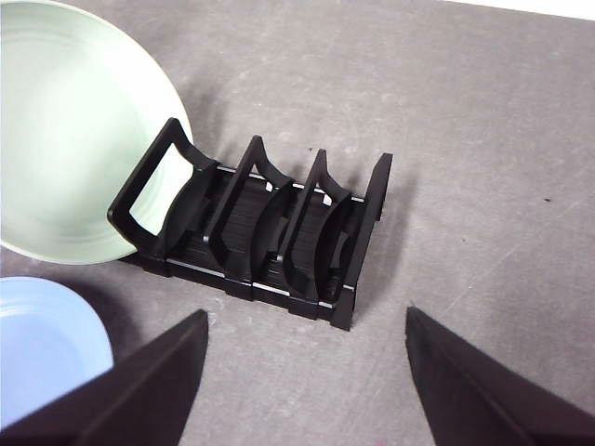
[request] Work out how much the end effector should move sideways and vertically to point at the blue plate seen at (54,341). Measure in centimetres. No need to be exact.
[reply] 20 cm to the left and 14 cm down.
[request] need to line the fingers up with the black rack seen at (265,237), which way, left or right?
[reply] Left.
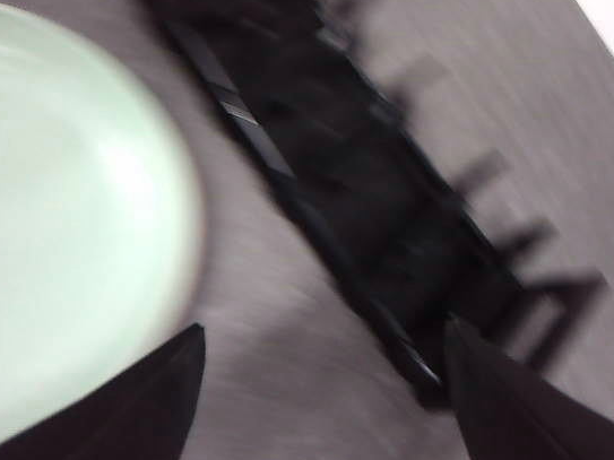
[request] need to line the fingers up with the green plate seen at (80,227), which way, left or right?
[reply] Left.
